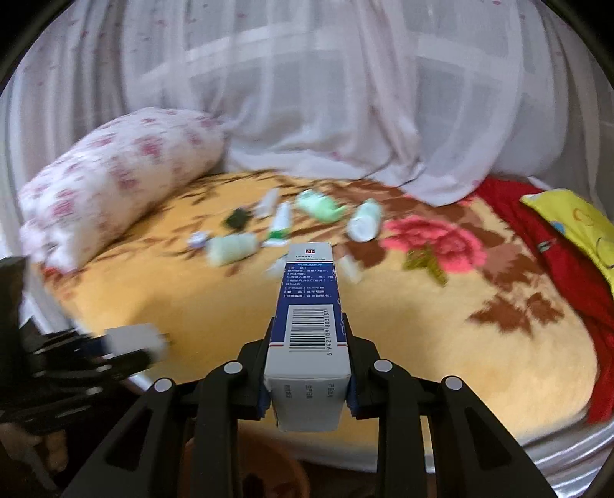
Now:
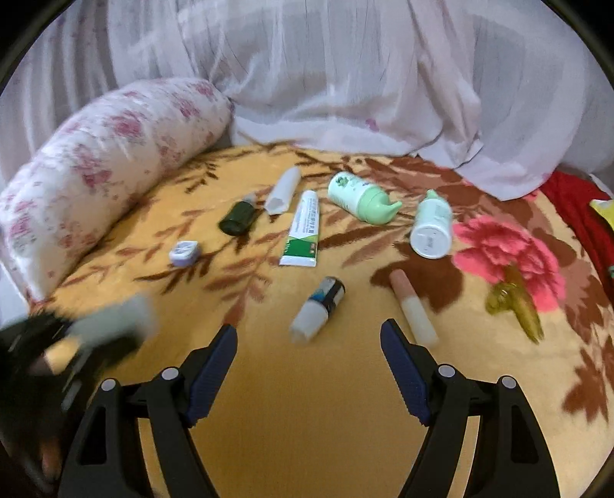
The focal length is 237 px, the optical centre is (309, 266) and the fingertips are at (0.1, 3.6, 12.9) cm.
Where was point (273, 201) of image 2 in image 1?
[260, 210]
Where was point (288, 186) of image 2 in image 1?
[270, 201]
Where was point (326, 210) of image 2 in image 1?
[297, 215]
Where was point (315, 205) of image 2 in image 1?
[289, 212]
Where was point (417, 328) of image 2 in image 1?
[346, 274]
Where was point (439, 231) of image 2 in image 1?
[366, 222]
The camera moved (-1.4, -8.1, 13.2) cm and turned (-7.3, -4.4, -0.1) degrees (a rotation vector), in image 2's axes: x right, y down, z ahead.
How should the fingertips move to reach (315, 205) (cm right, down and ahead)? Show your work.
In image 1: (289, 212)
Lens distortion: small
Without the rotation = (289, 212) rotated by (7.3, 4.4, 0.1) degrees = (307, 179)
Disparity in y = 179 - 205 = -26 px
Pixels from centre = 179 - 266 = -87 px
Depth = (focal length × move down - pixels from centre × move ahead) / disparity = (237 × (-8.1) - (-87) × 13.2) / (-26) = (-1919.7 - (-1148.4)) / (-26) = -771.3 / (-26) = 29.7 cm
Right of the camera ≈ 0.8 cm
Down from the camera ≈ -7.9 cm
From the fingertips = (right, down, depth) - fingertips = (0.8, -7.9, 29.7) - (0.1, 3.6, 12.9) = (0.7, -11.5, 16.8) cm
Between the fingers? no
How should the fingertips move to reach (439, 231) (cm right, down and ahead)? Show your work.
In image 1: (366, 222)
Lens distortion: too large to triangulate
Depth by eye ≈ 21.4 cm
Right of the camera ≈ 13.4 cm
Down from the camera ≈ -3.6 cm
From the fingertips = (right, down, depth) - fingertips = (13.4, -3.6, 21.4) - (0.1, 3.6, 12.9) = (13.3, -7.2, 8.5) cm
Between the fingers? no
